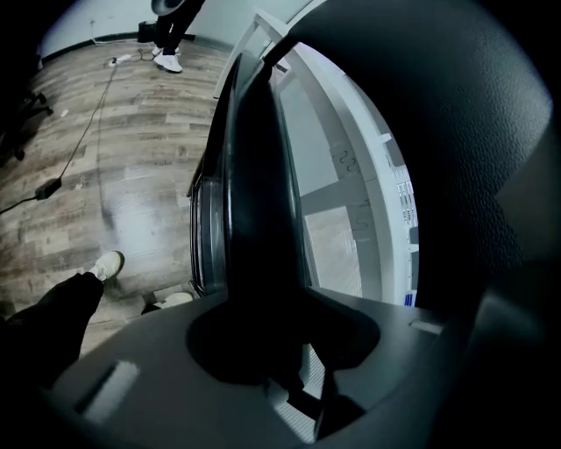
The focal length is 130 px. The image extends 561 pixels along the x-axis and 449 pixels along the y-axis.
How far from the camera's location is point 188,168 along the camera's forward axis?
0.657 meters

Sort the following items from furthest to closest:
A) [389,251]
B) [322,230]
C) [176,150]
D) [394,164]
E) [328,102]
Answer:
1. [322,230]
2. [176,150]
3. [394,164]
4. [328,102]
5. [389,251]

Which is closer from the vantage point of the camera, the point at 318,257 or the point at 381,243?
the point at 381,243

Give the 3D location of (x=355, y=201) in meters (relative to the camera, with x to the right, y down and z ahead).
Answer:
(0.137, -0.036, 0.215)

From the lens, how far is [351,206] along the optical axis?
228 mm

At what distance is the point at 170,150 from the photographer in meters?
0.597

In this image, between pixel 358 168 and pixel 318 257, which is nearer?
pixel 358 168

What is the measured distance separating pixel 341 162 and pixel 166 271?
81.2 centimetres

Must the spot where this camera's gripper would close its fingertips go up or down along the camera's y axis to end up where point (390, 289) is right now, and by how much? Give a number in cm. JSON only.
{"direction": "down", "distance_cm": 6.3}

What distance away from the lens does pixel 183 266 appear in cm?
57.1

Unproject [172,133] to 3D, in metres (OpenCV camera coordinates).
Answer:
(-0.663, -0.551, 0.602)

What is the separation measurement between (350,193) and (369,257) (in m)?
0.121

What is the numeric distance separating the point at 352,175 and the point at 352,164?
2.0 centimetres

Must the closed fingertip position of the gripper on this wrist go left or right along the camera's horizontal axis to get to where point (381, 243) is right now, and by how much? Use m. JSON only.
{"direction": "right", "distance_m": 0.158}

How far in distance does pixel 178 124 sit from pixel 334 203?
3.433 feet

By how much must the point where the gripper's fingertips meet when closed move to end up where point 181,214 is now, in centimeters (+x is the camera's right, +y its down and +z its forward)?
(-51.6, -9.1, 49.8)

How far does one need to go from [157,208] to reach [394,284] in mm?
906

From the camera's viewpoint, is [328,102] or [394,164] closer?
[328,102]

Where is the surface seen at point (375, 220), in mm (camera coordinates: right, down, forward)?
(155, -2, 183)

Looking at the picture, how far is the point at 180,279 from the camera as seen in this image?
1.790ft

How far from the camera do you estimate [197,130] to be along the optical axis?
70.5cm

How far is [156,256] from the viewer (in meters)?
0.498

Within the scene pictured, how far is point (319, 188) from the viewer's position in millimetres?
291

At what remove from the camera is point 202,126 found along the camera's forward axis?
72.5 centimetres

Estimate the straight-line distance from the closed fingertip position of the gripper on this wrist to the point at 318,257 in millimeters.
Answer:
1027

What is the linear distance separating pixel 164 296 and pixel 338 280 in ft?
3.581

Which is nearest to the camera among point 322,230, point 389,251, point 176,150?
point 389,251
